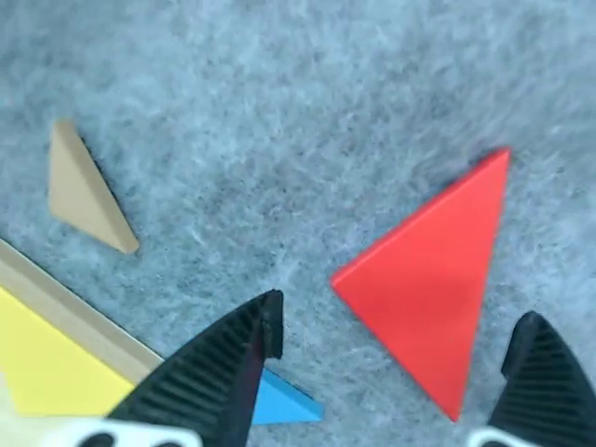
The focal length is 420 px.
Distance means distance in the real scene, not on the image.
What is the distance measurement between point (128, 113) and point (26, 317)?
0.092 meters

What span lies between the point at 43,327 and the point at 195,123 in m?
0.102

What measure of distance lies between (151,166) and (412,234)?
0.092 meters

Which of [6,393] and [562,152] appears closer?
[562,152]

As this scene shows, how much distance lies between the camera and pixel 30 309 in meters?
0.164

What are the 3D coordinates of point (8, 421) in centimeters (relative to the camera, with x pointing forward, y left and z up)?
(19.3, 13.9, -9.2)

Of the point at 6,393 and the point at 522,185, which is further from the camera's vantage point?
the point at 6,393

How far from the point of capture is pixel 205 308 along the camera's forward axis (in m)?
0.160

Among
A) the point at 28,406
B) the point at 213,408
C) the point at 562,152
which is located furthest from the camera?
the point at 28,406

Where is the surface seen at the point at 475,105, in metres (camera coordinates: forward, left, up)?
(0.124, -0.049, 0.035)

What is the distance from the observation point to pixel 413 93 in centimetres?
12.6

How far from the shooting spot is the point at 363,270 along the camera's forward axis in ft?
0.453

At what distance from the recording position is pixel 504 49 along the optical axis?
119mm

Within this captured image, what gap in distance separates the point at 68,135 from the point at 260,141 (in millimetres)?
64

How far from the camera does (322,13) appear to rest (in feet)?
0.409

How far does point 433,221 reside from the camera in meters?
0.129

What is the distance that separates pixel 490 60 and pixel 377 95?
0.107ft

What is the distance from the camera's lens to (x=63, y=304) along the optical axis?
0.529ft

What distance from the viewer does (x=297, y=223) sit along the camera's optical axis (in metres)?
0.143

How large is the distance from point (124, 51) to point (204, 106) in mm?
32

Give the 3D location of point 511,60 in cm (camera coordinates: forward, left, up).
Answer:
(11.9, -5.7, 4.6)

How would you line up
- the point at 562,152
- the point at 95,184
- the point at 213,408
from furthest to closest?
1. the point at 95,184
2. the point at 562,152
3. the point at 213,408

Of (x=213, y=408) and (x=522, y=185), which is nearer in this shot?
(x=213, y=408)
